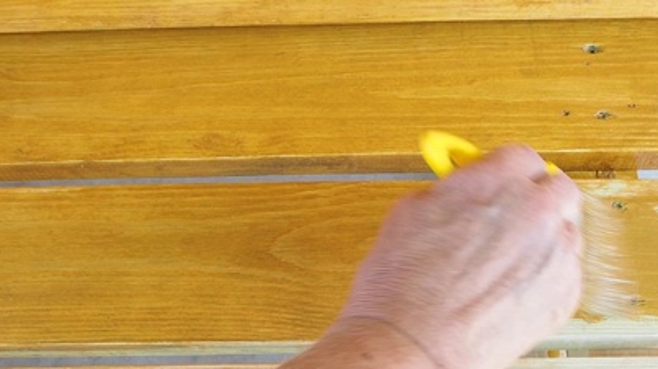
1. Ignore everything else; how wide is the paint brush at column 595, row 232?
[A] 7.1 cm [B] 14.1 cm
[A] 7.1 cm
